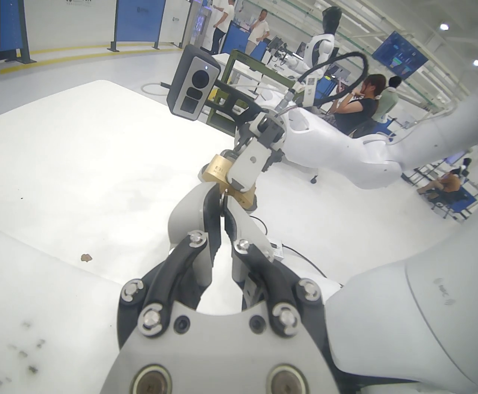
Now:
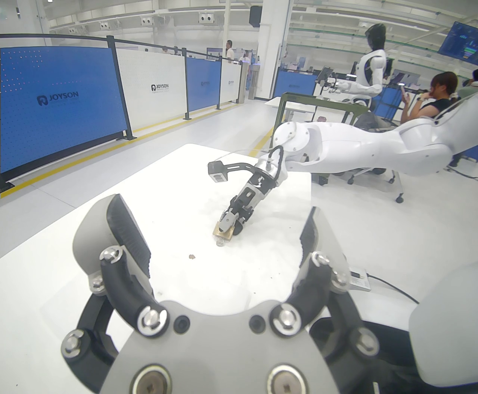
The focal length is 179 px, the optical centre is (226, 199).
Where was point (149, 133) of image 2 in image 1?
[55, 59]
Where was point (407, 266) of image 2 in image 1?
[312, 237]
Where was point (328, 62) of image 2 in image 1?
[279, 33]
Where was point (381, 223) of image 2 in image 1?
[297, 200]
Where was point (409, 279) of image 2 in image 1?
[312, 248]
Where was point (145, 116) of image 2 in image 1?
[51, 33]
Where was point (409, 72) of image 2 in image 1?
[343, 67]
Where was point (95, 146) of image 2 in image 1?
out of view
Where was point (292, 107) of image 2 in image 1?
[240, 69]
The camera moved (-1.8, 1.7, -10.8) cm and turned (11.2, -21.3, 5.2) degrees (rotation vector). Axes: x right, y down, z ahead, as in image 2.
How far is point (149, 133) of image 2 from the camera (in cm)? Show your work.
Match in image 1: (55, 59)
Lens distortion: too large to triangulate
Depth ≈ 272.0 cm
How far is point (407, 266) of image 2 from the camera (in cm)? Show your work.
Match in image 1: (312, 237)
Lens distortion: too large to triangulate
Depth ≈ 113.5 cm
